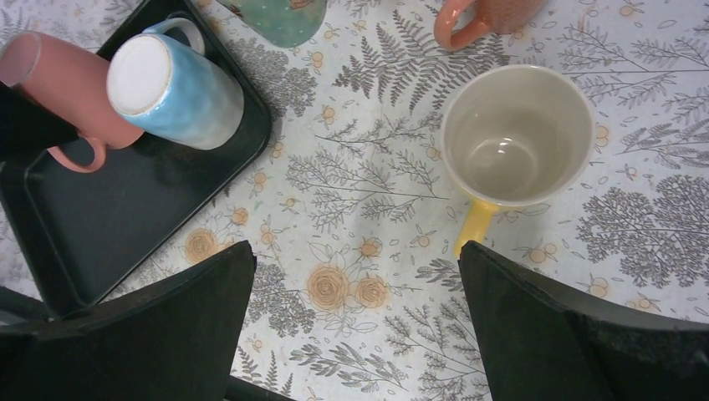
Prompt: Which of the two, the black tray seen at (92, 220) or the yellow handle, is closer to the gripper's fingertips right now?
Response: the yellow handle

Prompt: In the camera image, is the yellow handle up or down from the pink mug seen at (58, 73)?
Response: down

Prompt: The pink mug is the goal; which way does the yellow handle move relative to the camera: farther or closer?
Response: farther

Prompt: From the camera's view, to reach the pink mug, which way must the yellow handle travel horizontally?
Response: left

